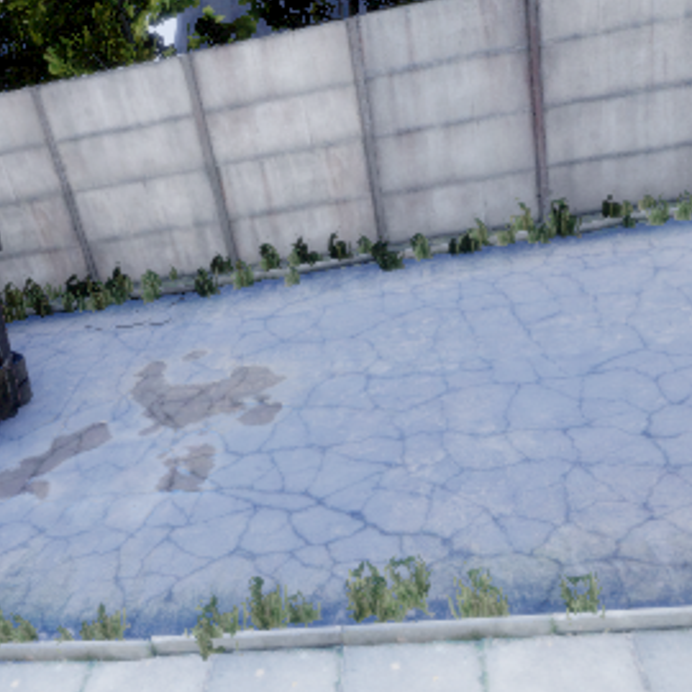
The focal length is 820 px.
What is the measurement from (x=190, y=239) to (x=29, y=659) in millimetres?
9887

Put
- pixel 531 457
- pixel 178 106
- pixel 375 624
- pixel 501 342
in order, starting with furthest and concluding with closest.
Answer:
pixel 178 106
pixel 501 342
pixel 531 457
pixel 375 624

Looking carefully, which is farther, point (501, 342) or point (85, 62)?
point (85, 62)

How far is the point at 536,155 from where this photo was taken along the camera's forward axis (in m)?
14.3

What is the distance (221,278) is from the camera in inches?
571

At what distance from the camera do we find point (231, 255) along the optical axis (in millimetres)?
15121

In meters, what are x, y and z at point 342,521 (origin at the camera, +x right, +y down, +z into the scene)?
(-0.06, 1.63, 7.43)

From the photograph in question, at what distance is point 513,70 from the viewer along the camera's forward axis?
1385cm

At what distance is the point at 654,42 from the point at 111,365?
9.63 meters

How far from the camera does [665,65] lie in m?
13.5

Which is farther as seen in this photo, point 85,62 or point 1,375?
point 85,62

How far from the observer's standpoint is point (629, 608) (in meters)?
5.91

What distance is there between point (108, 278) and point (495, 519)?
952cm

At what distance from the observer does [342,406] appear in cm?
954

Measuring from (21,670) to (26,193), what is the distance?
1078 cm

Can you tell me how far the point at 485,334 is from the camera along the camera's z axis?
10720 mm

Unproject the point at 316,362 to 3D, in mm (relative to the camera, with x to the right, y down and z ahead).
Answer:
(-427, 256, 10801)

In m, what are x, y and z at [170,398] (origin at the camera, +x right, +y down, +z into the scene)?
(-2.32, 0.71, 10.53)

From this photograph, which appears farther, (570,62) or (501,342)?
(570,62)

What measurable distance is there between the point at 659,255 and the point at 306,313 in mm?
5130

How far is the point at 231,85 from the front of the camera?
14.0m

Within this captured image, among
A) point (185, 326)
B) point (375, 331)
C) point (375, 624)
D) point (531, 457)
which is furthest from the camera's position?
point (185, 326)

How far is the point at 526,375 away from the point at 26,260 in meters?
10.3
